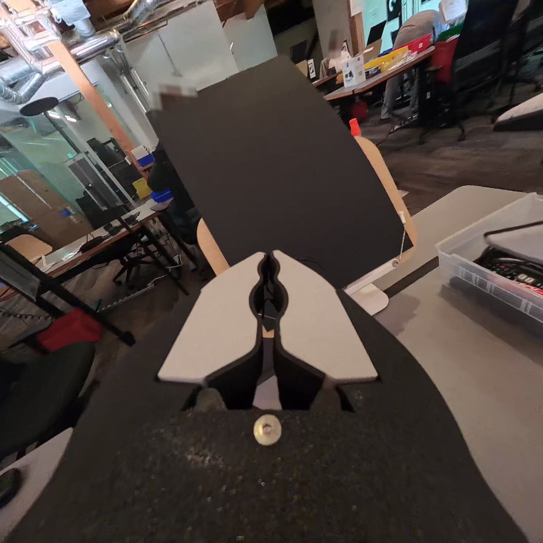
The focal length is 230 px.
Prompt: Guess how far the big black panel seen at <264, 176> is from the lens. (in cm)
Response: 37.5 centimetres

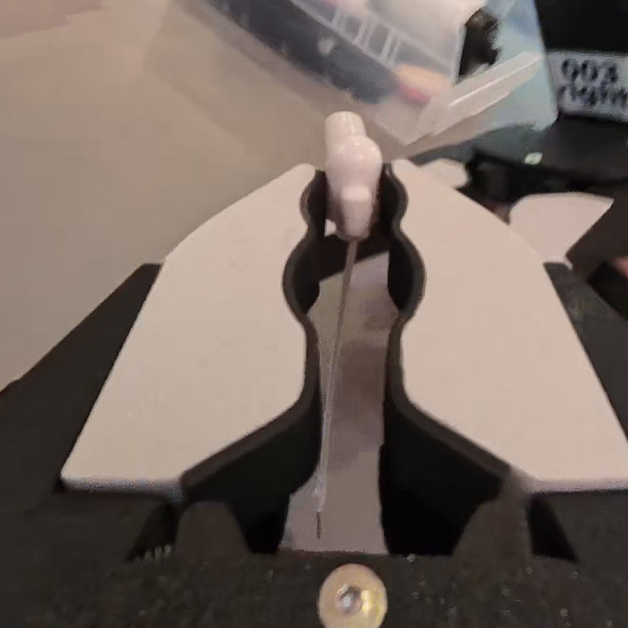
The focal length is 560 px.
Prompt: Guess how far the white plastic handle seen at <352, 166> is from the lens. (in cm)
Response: 11.4 centimetres

